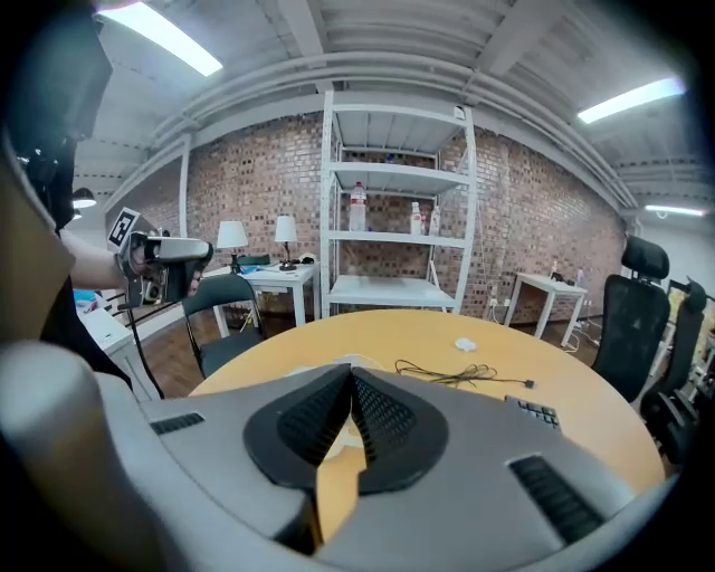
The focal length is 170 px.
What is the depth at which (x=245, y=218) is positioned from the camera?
1.644 meters

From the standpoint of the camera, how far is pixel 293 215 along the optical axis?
160.0cm

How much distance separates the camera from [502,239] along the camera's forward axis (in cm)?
143.9

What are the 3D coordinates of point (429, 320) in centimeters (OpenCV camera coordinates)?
(24.9, 11.7, 54.1)

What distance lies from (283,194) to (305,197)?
254 millimetres

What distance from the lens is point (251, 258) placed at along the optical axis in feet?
4.208

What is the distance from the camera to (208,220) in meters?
1.673

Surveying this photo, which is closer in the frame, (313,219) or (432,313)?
(432,313)

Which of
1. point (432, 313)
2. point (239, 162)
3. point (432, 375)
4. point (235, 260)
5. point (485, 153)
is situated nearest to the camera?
point (432, 375)

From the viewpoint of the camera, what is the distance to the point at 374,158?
4.416 feet

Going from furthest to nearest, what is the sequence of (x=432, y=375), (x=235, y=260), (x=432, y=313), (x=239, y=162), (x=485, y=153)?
(x=239, y=162)
(x=485, y=153)
(x=235, y=260)
(x=432, y=313)
(x=432, y=375)

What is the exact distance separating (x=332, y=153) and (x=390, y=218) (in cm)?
82.5

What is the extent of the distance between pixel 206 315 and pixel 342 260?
2.123 meters

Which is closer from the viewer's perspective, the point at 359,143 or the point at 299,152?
the point at 359,143

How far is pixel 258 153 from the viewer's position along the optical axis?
1.423 m

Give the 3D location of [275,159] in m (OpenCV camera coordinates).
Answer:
(-0.842, -1.327, 1.436)

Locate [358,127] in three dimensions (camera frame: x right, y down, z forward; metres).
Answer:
(0.017, -1.139, 0.962)

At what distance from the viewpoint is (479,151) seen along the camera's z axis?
1.210 m

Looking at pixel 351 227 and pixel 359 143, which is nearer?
pixel 351 227

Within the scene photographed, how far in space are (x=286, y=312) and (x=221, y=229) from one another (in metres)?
1.255

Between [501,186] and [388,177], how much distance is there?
1375mm

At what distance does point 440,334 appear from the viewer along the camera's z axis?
1.492 ft

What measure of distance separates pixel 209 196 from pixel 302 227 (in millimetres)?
1396
